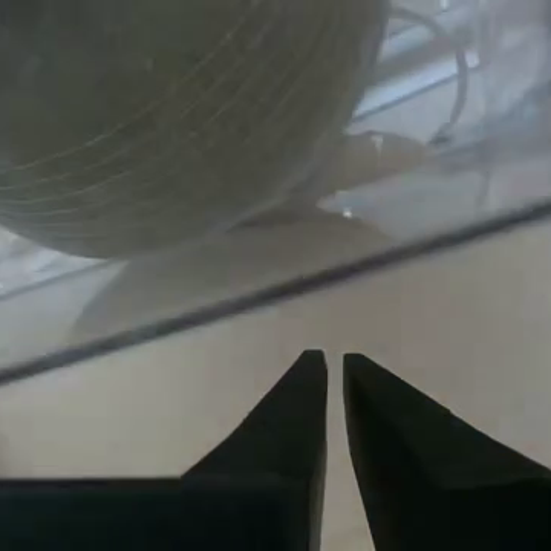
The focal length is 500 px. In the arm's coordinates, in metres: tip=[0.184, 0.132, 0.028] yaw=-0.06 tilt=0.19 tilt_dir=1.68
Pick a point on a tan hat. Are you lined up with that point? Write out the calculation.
Tan hat: pixel (97, 124)
Spot straight below the gripper: (323, 337)
Error right in the image ≈ -0.050 m
Error up in the image ≈ 0.053 m
Image right, in the arm's axes = (cos(yaw), sin(yaw)) = (cos(-0.06), sin(-0.06)) = (0.998, -0.060)
Image up, in the arm's axes = (-sin(yaw), cos(yaw)) = (0.060, 0.998)
Move = error right × image right + error up × image up = -0.050 × (0.998, -0.060) + 0.053 × (0.060, 0.998) = (-0.047, 0.056) m
Target = tip + move = (0.184, 0.132) + (-0.047, 0.056) = (0.137, 0.188) m
Length of the move = √((-0.047)² + 0.056²) = 0.073 m
Lined up (within 0.02 m)? 0.073 ≥ 0.02, so no
